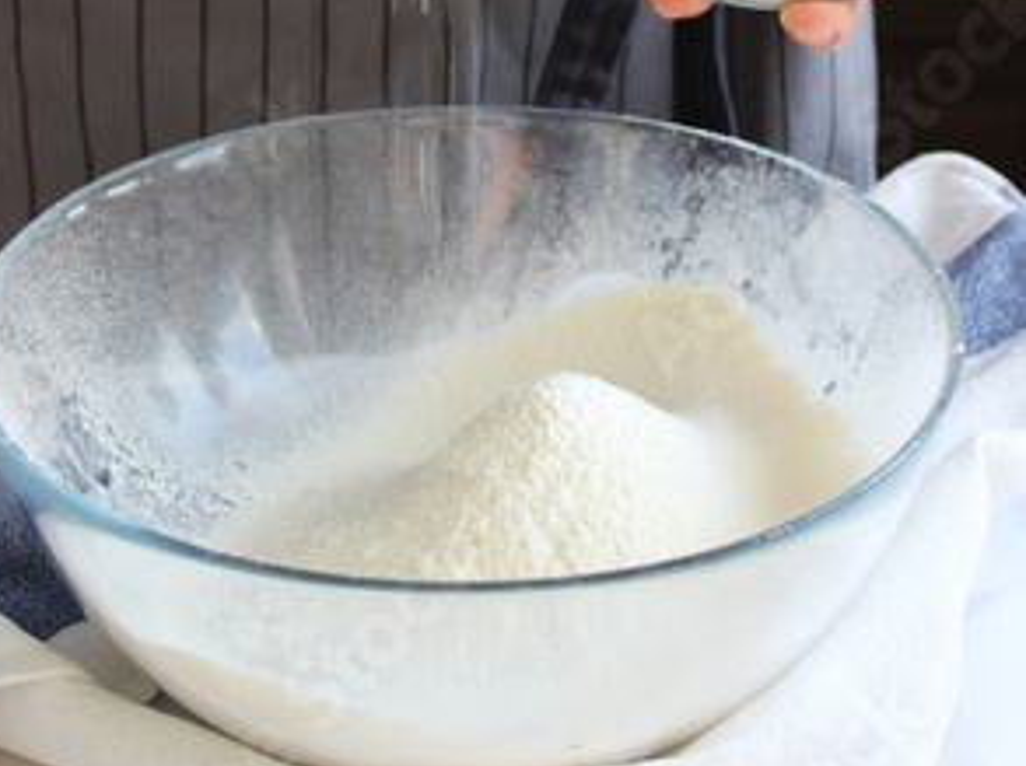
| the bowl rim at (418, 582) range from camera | 66.5 cm |
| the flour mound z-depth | 73.4 cm |
